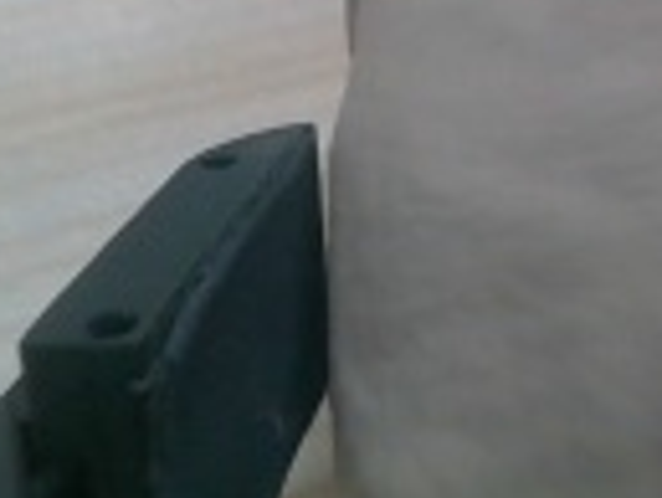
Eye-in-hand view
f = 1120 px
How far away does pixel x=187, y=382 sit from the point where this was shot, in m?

0.076

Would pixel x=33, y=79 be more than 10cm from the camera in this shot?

yes

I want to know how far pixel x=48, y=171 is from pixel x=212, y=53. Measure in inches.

1.3

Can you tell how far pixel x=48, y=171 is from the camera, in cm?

16.9

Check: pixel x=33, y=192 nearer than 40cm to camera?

yes

